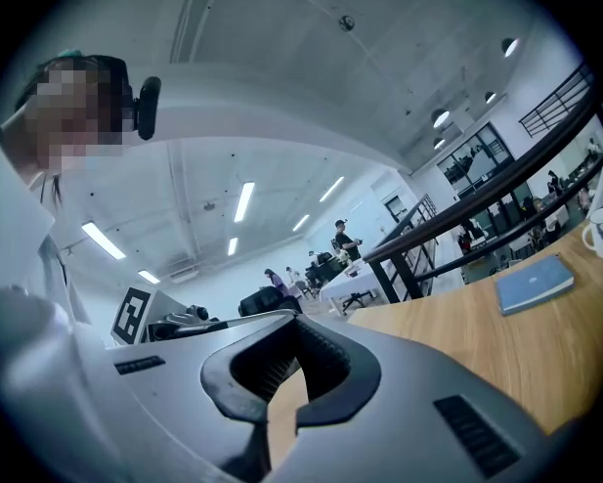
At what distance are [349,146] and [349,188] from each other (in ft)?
12.16

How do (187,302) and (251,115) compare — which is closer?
(251,115)

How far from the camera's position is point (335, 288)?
1708mm

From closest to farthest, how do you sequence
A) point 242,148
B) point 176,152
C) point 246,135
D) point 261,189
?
point 246,135 → point 176,152 → point 242,148 → point 261,189

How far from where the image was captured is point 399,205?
4271 millimetres

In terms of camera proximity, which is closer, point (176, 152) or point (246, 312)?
point (246, 312)

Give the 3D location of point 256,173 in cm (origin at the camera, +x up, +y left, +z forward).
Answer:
(161.2, 106.2, 325.7)

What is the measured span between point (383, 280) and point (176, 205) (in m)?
3.68

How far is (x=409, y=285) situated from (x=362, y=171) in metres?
5.07

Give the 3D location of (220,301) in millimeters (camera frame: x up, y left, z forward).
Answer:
(-2046, 2757, 4474)

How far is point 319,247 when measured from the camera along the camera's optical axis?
18.046ft

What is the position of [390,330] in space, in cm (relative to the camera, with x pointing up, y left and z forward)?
(-34.7, -34.6, 47.5)

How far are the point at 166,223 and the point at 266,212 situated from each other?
293.3 cm

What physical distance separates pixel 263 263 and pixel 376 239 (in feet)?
13.42

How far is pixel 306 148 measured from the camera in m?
3.30

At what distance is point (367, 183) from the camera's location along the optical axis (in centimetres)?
451.6

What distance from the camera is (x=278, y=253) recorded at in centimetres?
575.3

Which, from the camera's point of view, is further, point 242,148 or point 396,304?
point 242,148

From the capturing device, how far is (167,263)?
3.98 meters

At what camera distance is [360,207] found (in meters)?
4.82

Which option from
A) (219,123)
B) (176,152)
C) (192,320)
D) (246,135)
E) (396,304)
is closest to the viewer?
(192,320)

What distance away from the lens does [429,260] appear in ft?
4.74

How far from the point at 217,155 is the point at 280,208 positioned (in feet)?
9.60
